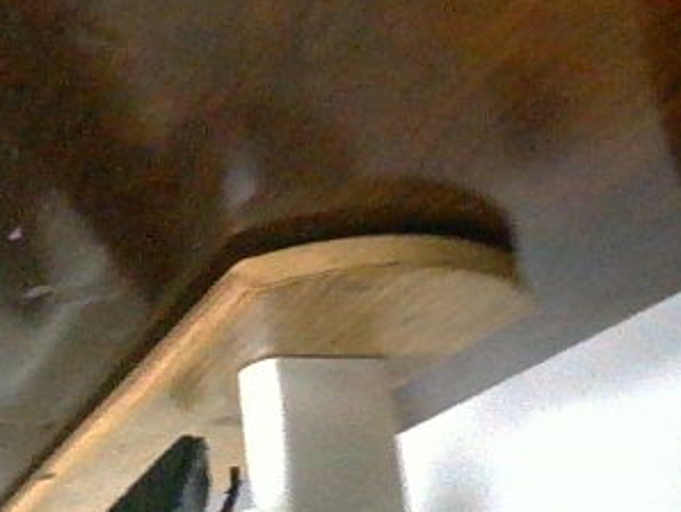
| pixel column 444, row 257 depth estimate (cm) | 7.4 |
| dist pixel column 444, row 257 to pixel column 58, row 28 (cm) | 3.6 |
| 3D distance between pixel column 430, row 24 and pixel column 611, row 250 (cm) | 3.7 |
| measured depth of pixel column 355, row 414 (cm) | 8.8 |
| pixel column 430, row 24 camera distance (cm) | 5.3 |
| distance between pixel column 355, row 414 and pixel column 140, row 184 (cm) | 3.5 |
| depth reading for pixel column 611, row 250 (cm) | 8.2 |
